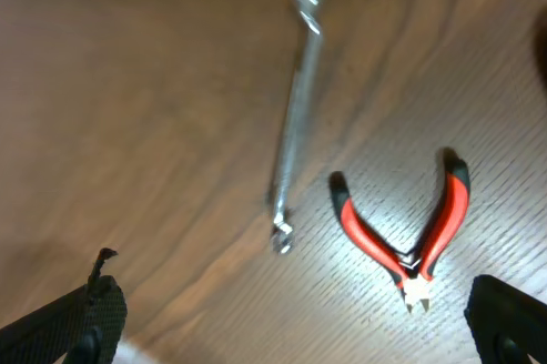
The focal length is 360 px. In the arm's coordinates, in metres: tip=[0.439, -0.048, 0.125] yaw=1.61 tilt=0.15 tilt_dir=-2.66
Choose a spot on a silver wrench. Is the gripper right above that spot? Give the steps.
Silver wrench: at (296, 109)
Going straight down, the gripper lands at: (308, 165)
Offset right in the image ≈ -0.008 m
Offset up in the image ≈ 0.035 m
Image right, in the arm's axes = (cos(yaw), sin(yaw)) = (cos(1.61), sin(1.61)) = (-0.039, 0.999)
Image up, in the arm's axes = (-sin(yaw), cos(yaw)) = (-0.999, -0.039)
Move = offset right * image right + offset up * image up = -0.008 * (-0.039, 0.999) + 0.035 * (-0.999, -0.039) = (-0.035, -0.009) m
Goal = tip + move = (0.439, -0.048) + (-0.035, -0.009) = (0.404, -0.057) m
Length of the move = sqrt((-0.035)^2 + (-0.009)^2) = 0.036 m
Lined up (within 0.02 m)? 0.036 >= 0.02, so no
